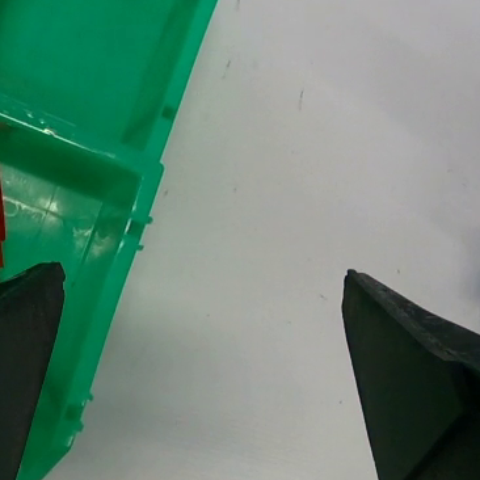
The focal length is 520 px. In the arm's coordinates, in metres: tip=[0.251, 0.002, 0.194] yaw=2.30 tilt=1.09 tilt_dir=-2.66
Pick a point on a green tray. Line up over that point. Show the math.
Green tray: pixel (63, 20)
Going straight down, the gripper lands at: (113, 286)
Error right in the image ~ -0.021 m
Error up in the image ~ 0.167 m
Image right, in the arm's axes = (cos(yaw), sin(yaw)) = (cos(2.30), sin(2.30)) = (-0.666, 0.746)
Image up, in the arm's axes = (-sin(yaw), cos(yaw)) = (-0.746, -0.666)
Move = error right * image right + error up * image up = -0.021 * (-0.666, 0.746) + 0.167 * (-0.746, -0.666) = (-0.111, -0.127) m
Target = tip + move = (0.251, 0.002) + (-0.111, -0.127) = (0.140, -0.125) m
Distance to move = sqrt((-0.111)**2 + (-0.127)**2) = 0.169 m
Lined up already (within 0.02 m)? 0.169 >= 0.02, so no
